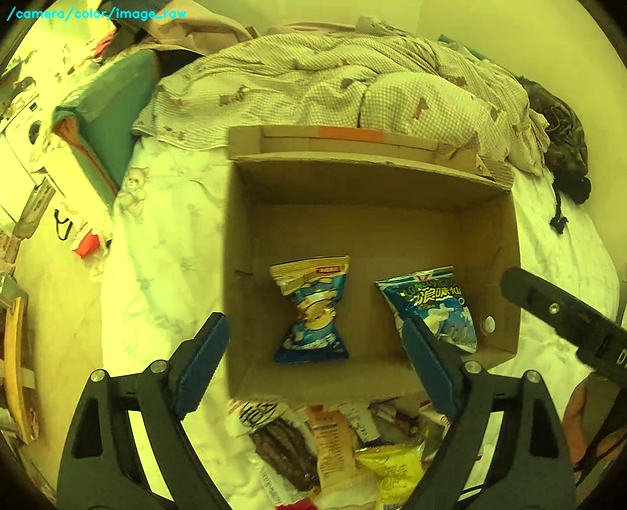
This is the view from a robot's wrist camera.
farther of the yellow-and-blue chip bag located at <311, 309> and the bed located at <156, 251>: bed
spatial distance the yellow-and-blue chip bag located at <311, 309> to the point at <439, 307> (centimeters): 13
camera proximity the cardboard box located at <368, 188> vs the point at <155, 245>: cardboard box located at <368, 188>
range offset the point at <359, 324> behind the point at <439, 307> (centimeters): 4
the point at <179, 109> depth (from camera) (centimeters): 44
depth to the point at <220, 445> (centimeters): 18
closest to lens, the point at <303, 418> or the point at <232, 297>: point at <232, 297>
